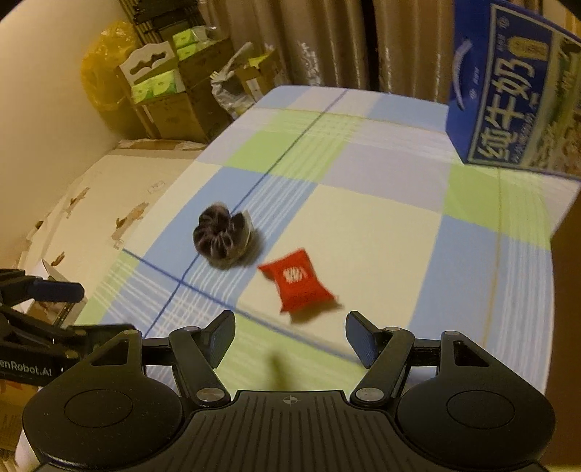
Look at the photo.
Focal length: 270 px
From the camera, how far is the surface at column 189, row 241? Answer in a sentence.
Answer: From where the picture was taken, the surface at column 189, row 241 is about 296 mm away.
is the surface at column 85, row 341 more distant from the lens than the surface at column 267, row 114
Answer: no
Say how far the surface at column 267, row 114 is from the surface at column 384, row 290. Answer in a sentence.
Answer: The real-world distance between the surface at column 267, row 114 and the surface at column 384, row 290 is approximately 366 mm.
please estimate depth for the surface at column 164, row 241
Answer in a sentence.
Answer: The surface at column 164, row 241 appears at a camera distance of 304 mm.
Compared with the surface at column 384, row 290, is the surface at column 447, row 195 farther from the camera?
Answer: yes
For this image, determine the depth of the surface at column 457, row 55. Answer in a sentence.
Answer: The camera sees the surface at column 457, row 55 at a depth of 218 mm.
